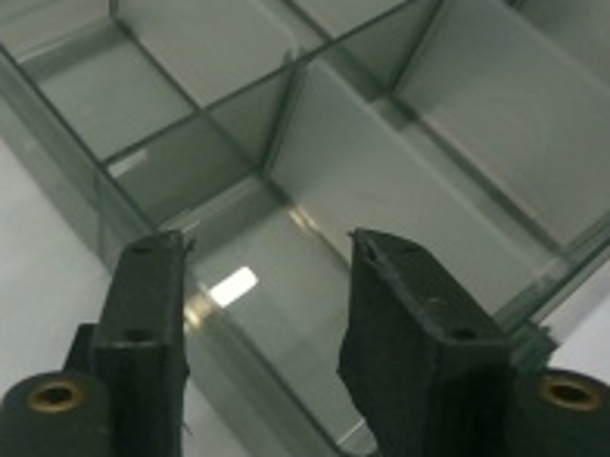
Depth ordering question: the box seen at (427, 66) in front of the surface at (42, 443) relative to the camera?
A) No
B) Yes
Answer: A)
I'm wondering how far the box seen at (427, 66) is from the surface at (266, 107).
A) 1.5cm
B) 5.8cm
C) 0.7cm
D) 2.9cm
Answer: B)
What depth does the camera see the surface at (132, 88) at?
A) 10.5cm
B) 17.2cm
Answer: B)
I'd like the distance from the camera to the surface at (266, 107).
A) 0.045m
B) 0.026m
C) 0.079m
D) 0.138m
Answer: D)
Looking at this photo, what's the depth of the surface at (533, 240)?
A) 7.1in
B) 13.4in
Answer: A)
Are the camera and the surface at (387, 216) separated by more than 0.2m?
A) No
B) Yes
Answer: A)
